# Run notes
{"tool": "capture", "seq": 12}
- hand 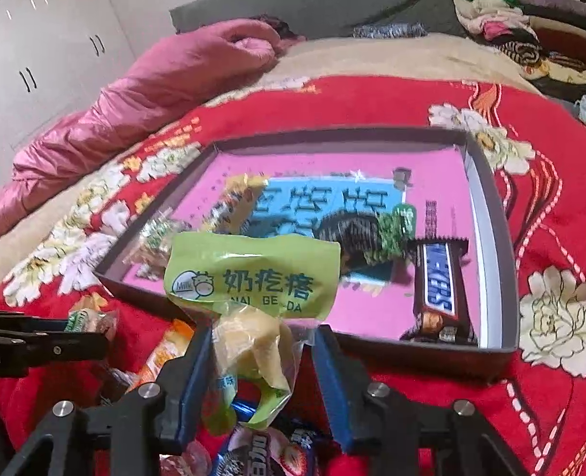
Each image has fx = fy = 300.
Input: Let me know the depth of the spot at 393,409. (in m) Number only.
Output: 0.066
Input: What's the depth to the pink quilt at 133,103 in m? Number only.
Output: 0.653
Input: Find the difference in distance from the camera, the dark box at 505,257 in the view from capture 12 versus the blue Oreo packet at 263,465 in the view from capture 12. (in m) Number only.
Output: 0.039
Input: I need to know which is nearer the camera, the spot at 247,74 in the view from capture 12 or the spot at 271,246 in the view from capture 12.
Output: spot at 271,246 in the view from capture 12
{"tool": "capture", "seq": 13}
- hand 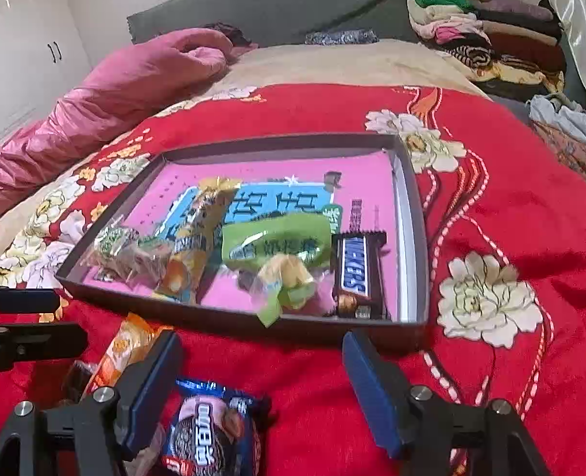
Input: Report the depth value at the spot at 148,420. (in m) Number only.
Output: 0.067
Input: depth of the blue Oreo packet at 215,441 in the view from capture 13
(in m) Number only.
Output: 0.120
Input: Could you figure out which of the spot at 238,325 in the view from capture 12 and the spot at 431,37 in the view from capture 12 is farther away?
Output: spot at 431,37 in the view from capture 12
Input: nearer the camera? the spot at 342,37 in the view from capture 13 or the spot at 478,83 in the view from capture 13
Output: spot at 478,83 in the view from capture 13
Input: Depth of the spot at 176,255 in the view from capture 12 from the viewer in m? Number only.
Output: 0.121
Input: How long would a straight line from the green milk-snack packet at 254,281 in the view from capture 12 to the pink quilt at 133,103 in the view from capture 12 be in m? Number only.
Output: 0.776
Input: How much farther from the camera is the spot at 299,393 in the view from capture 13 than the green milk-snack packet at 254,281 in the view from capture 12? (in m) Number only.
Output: 0.033
